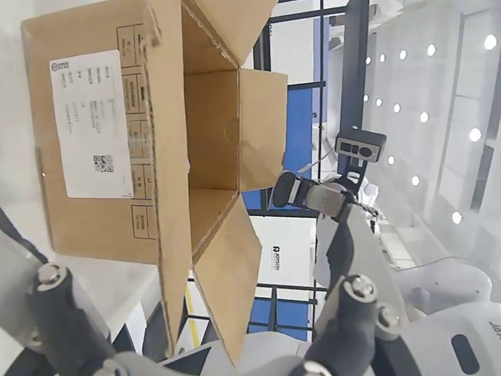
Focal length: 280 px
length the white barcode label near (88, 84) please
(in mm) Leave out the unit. 128
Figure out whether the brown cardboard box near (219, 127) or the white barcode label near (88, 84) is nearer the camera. white barcode label
